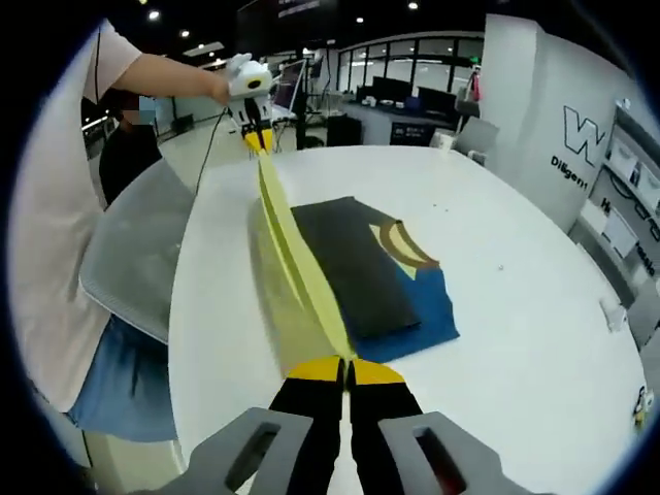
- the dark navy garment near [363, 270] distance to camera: 340 mm
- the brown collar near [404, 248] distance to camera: 383 mm
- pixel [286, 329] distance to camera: 259 mm
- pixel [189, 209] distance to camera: 460 mm
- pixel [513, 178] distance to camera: 1772 mm
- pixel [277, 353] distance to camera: 242 mm
